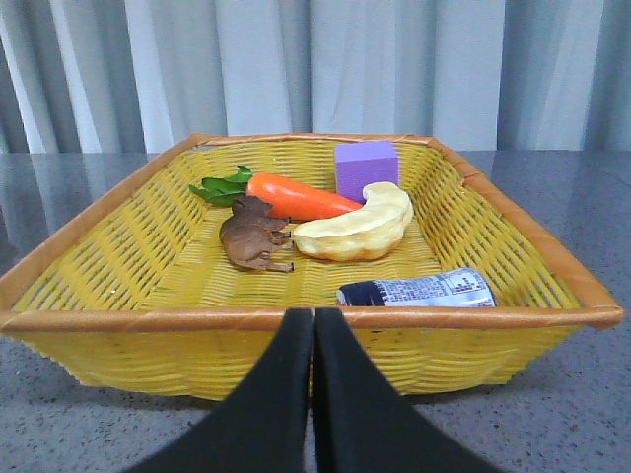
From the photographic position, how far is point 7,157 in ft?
2.378

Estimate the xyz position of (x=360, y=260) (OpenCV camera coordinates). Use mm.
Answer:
(32, 26, 371)

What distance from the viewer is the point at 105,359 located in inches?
8.12

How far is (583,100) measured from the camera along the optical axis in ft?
2.214

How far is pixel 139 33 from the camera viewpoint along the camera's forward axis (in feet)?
2.239

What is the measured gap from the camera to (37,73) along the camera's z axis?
2.353 ft

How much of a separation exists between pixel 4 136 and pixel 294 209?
0.587 m

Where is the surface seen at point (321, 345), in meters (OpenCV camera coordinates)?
(0.000, 0.023, 0.094)

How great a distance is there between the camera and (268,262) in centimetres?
36.0

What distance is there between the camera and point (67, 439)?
22.7cm

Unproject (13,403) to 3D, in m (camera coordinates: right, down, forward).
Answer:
(-0.158, 0.091, 0.251)

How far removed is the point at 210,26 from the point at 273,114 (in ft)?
0.477

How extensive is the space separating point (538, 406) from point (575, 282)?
0.068 metres

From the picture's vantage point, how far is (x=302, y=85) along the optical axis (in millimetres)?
723

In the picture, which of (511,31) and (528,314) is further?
(511,31)

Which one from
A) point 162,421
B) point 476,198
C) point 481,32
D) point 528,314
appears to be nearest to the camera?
point 528,314

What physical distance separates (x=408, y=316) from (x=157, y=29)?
0.637m

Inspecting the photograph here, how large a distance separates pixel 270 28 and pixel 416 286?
0.520 meters

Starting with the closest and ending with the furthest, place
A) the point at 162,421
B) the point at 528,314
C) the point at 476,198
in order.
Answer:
the point at 528,314
the point at 162,421
the point at 476,198

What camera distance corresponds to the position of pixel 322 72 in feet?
2.263

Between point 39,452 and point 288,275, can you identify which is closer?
point 39,452

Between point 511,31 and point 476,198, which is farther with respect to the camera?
point 511,31

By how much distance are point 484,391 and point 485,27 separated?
55.2cm
